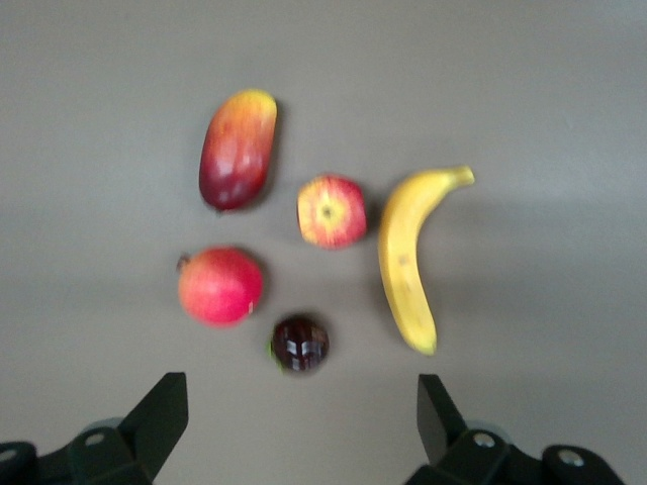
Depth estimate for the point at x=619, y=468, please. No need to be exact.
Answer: It's about 43 centimetres away.
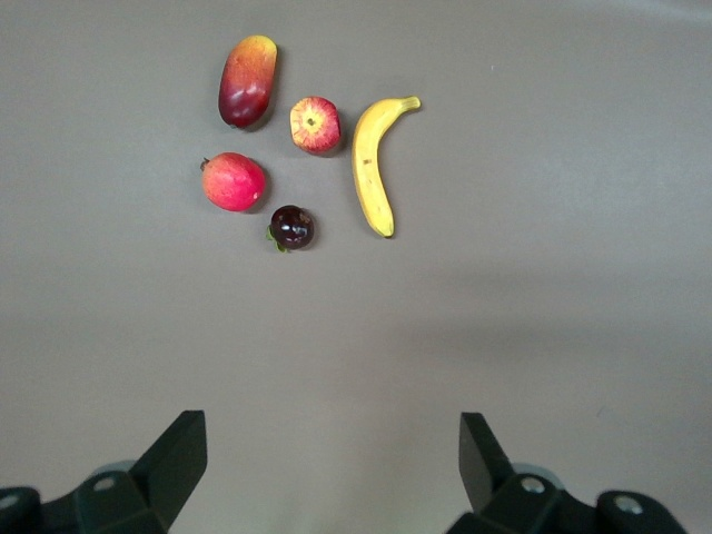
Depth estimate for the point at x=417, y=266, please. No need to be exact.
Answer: It's about 63 centimetres away.
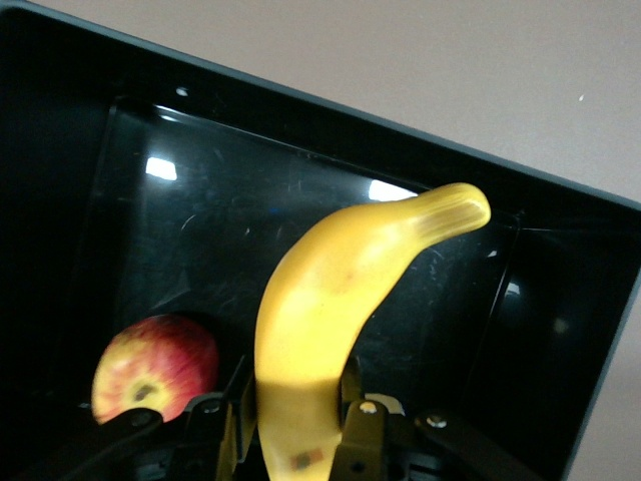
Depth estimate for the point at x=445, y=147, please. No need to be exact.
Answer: It's about 18 centimetres away.
